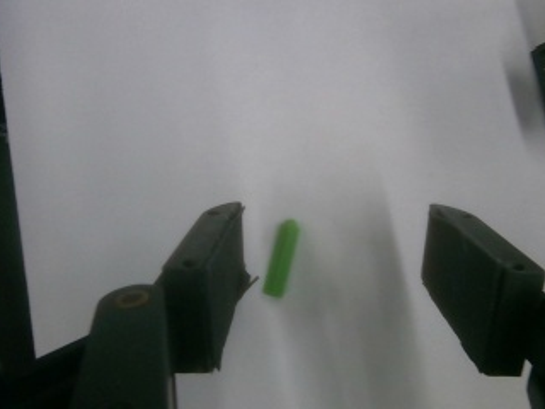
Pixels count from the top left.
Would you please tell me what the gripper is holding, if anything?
The gripper doesn't appear to be holding anything, as its jaws are open.
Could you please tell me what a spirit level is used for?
A spirit level is used to check whether a surface is perfectly horizontal or vertical.
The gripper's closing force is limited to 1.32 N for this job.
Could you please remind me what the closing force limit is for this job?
The closing force limit is 1.32 N.
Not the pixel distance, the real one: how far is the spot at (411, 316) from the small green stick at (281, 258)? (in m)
0.05 meters
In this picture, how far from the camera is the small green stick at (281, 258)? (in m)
0.12 meters
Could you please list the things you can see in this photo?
I can see two dark gripper jaws, a small green stick-like object, a white surface, and some dark shapes at the edges.
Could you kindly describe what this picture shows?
It shows a slightly blurry view of a robot gripper's open dark jaws with a small green rod-shaped piece between them, against a white surface.
